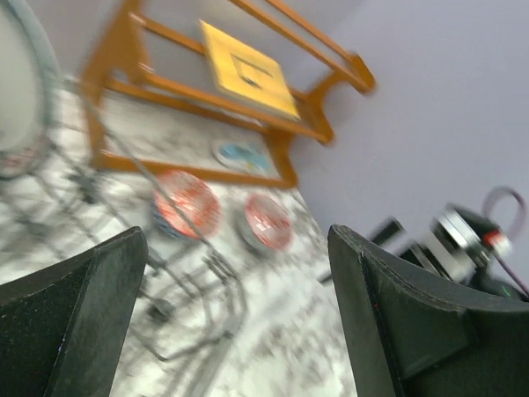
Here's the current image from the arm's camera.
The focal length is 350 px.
Prompt: How much approach distance remains between the fingertips and the plate at 10,47 in millimetres? A rough figure will do. Just the number.
Response: 203

Prompt: Distance, please: fingertips to the rack at 120,51. Use millimetres. A rough figure will do. Just the number.
Response: 427

Prompt: Is the plate at 10,47 leftward or rightward of the gripper?
Response: left

